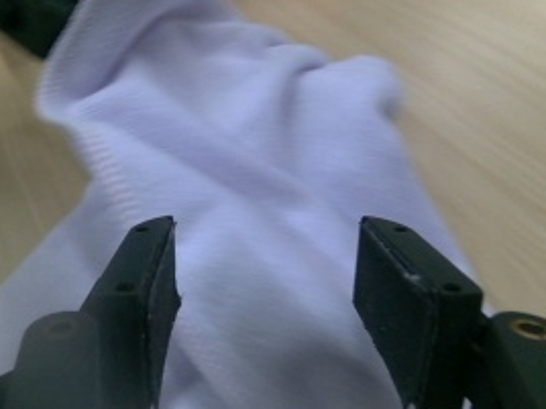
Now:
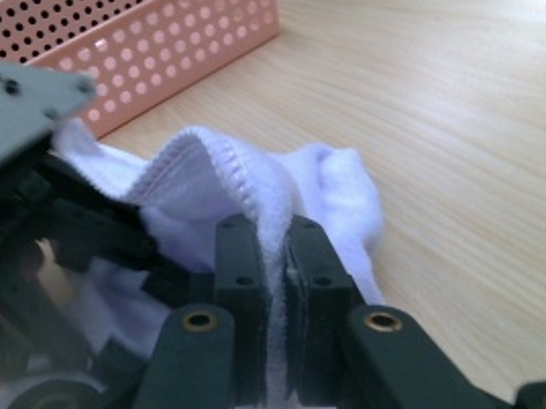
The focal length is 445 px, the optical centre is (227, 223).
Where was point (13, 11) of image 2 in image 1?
out of view
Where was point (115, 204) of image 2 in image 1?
moved
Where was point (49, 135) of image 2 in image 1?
moved
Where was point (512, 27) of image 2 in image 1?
out of view
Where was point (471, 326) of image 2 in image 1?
[465, 222]
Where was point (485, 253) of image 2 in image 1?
[484, 162]
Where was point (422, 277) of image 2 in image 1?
[424, 179]
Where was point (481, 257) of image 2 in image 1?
[480, 166]
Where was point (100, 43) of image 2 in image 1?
out of view
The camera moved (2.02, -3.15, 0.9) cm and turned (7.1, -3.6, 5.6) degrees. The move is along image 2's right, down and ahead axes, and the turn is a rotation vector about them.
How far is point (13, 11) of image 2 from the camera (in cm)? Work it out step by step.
In image 1: out of view, so can't triangulate
Estimated depth ≈ 46.2 cm
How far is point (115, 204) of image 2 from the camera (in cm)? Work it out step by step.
In image 1: it moved, so can't triangulate
Estimated depth ≈ 20.5 cm
